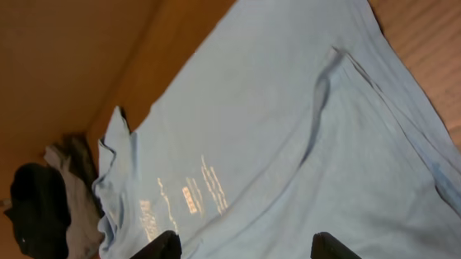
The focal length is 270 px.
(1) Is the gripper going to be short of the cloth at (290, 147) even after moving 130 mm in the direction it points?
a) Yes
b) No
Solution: a) Yes
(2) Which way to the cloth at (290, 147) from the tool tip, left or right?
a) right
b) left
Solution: a) right
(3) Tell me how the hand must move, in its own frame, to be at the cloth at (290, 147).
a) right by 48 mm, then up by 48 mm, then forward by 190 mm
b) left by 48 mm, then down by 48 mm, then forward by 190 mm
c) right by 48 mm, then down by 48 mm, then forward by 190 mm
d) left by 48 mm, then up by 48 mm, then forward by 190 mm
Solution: c) right by 48 mm, then down by 48 mm, then forward by 190 mm
